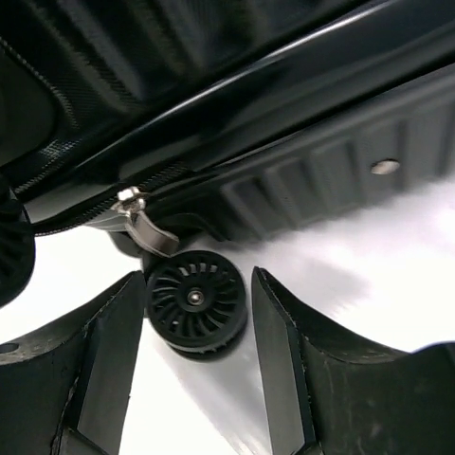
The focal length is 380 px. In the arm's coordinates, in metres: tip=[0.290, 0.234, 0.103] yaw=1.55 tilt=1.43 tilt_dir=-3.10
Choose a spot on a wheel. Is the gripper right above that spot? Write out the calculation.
Wheel: at (196, 294)
Spot straight below the gripper: (242, 318)
Error right in the picture: about -0.024 m
Error up in the picture: about 0.014 m
Picture right, in the arm's axes = (cos(yaw), sin(yaw)) = (cos(1.55), sin(1.55)) = (0.021, 1.000)
Picture up, in the arm's axes = (-sin(yaw), cos(yaw)) = (-1.000, 0.021)
Move = error right * picture right + error up * picture up = -0.024 * (0.021, 1.000) + 0.014 * (-1.000, 0.021) = (-0.015, -0.024) m
Goal = tip + move = (0.290, 0.234) + (-0.015, -0.024) = (0.275, 0.210) m
Length of the move = sqrt((-0.015)^2 + (-0.024)^2) = 0.028 m
Lined up (within 0.02 m)? 0.028 >= 0.02, so no
